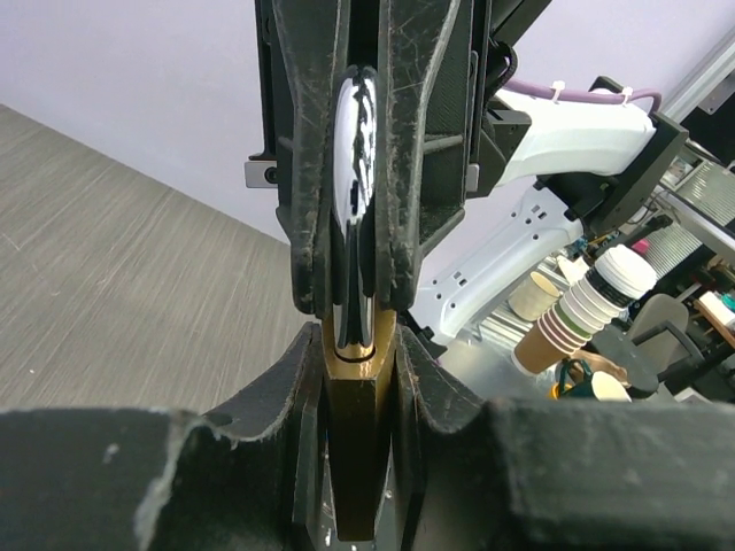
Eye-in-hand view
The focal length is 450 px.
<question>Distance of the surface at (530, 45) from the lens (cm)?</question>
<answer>Somewhere near 62.2 centimetres.</answer>
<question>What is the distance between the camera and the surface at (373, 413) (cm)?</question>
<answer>That's 9.4 centimetres.</answer>
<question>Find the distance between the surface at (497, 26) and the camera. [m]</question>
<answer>0.219 metres.</answer>
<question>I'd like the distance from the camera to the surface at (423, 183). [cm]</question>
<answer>Maybe 13.7 centimetres.</answer>
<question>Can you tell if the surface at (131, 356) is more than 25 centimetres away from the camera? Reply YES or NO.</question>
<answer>YES</answer>
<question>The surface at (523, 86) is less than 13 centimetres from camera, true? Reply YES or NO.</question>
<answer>NO</answer>
